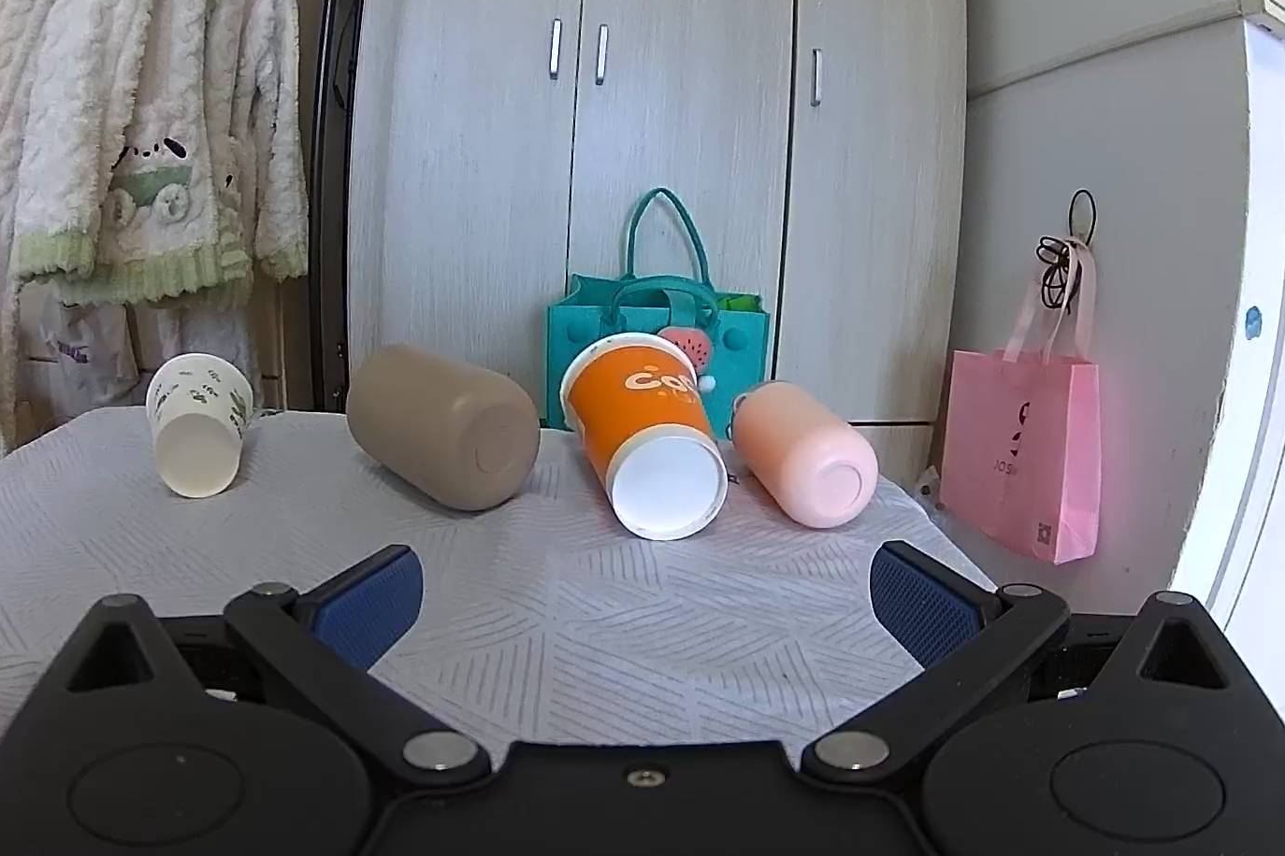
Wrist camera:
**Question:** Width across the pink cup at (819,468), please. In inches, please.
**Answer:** 2.2 in.

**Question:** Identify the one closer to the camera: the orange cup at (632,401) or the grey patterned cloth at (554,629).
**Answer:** The grey patterned cloth.

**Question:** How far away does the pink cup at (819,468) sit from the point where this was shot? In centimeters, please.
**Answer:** 35.1 cm.

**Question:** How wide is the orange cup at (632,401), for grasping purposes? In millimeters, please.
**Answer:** 65 mm.

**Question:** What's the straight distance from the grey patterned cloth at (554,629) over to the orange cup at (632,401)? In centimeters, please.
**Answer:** 14.3 cm.

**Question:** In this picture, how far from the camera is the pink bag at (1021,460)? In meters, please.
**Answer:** 0.844 m.

